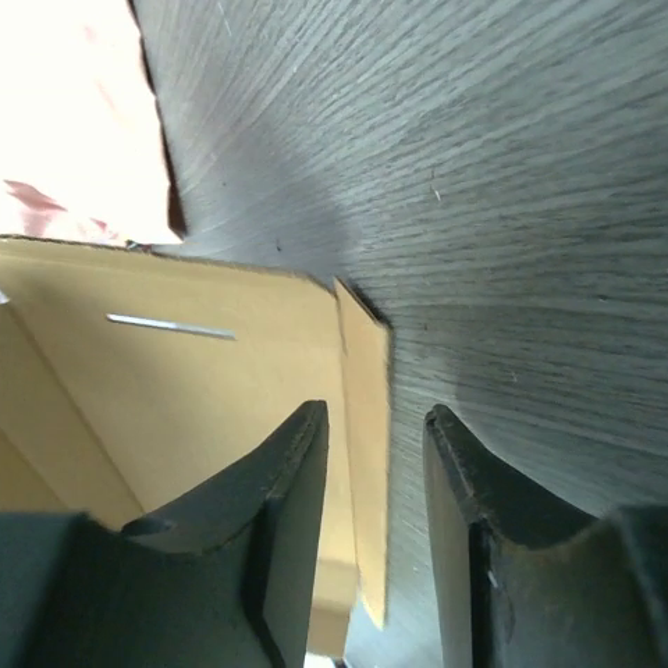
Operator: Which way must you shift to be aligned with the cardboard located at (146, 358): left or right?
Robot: left
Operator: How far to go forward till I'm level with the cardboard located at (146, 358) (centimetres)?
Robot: 5.6
